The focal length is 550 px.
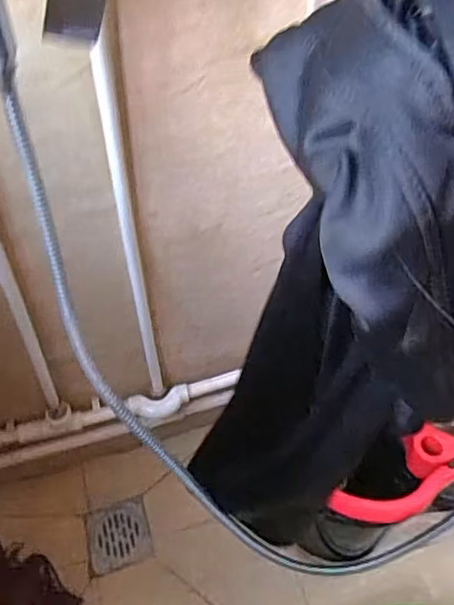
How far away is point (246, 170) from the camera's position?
64.4 cm

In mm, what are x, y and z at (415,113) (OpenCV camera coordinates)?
(85, -87, 246)

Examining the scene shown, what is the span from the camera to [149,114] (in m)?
0.546

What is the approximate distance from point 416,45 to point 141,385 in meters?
0.732

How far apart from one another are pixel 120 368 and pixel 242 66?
487 mm

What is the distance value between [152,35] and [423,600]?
2.898 feet

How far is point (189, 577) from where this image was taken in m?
0.925

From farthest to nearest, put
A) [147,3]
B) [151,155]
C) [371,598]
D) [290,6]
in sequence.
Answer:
[371,598] → [151,155] → [290,6] → [147,3]

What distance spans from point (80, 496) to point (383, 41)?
0.941 meters

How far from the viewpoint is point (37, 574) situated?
922 mm

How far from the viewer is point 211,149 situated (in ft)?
1.985

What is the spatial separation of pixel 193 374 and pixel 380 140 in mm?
703

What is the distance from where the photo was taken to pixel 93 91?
51.3cm

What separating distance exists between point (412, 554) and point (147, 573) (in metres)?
0.411

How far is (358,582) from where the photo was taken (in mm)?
934

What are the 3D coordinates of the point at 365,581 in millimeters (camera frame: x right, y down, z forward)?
(204, 409, 935)

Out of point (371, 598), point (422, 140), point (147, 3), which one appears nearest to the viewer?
point (422, 140)

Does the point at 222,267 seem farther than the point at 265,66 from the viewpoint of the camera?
Yes

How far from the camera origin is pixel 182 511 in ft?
3.225

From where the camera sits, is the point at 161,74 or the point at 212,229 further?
the point at 212,229

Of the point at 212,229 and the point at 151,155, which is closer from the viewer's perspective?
the point at 151,155

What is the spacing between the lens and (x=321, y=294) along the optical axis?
48.8cm

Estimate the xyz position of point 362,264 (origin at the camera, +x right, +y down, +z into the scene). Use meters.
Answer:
(0.063, -0.020, 0.266)
